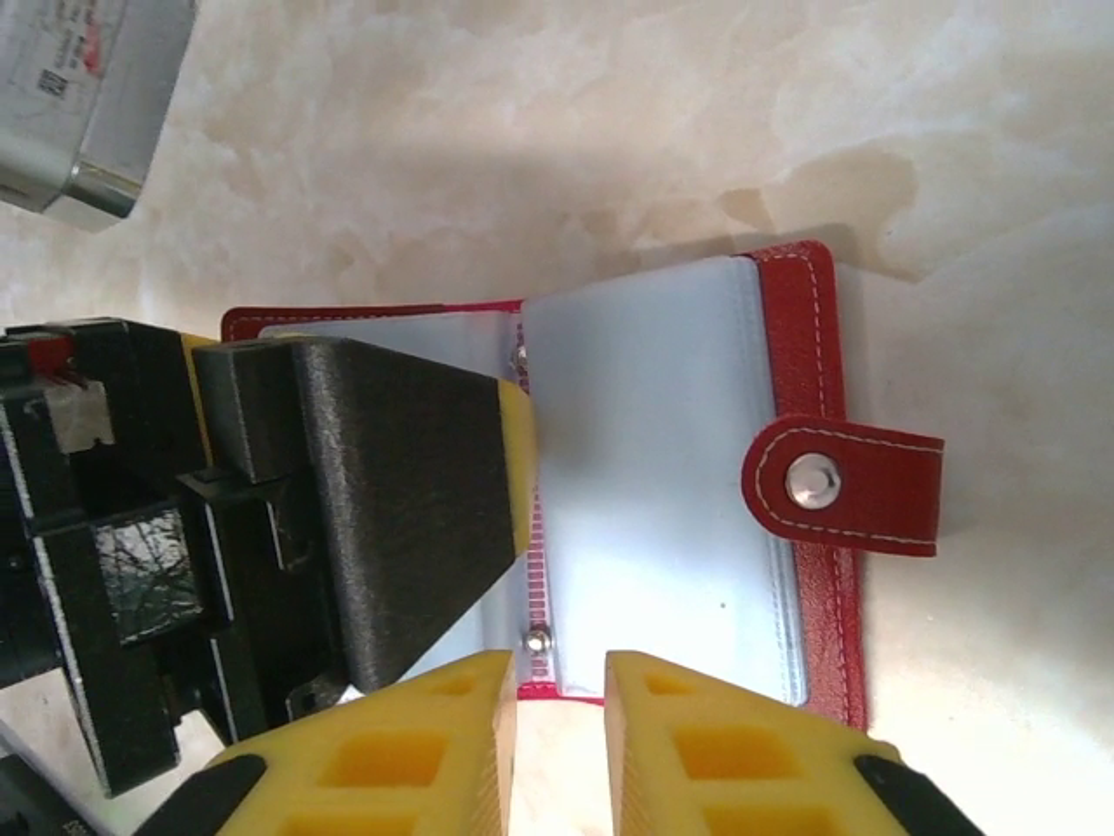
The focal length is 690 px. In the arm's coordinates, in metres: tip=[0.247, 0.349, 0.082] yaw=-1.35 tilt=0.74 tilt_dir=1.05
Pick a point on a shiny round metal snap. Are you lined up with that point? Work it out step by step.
Shiny round metal snap: at (813, 483)
Where the gripper would land if it went straight down: (725, 595)
Error right in the image ~ 0.020 m
Error up in the image ~ 0.025 m
Image right, in the arm's axes = (cos(yaw), sin(yaw)) = (cos(-1.35), sin(-1.35)) = (0.219, -0.976)
Image up, in the arm's axes = (-sin(yaw), cos(yaw)) = (0.976, 0.219)
Move = error right * image right + error up * image up = 0.020 * (0.219, -0.976) + 0.025 * (0.976, 0.219) = (0.029, -0.014) m
Target = tip + move = (0.247, 0.349) + (0.029, -0.014) = (0.276, 0.335) m
Distance to move = sqrt(0.029**2 + (-0.014)**2) = 0.032 m
Lined up (within 0.02 m)? 0.032 >= 0.02, so no
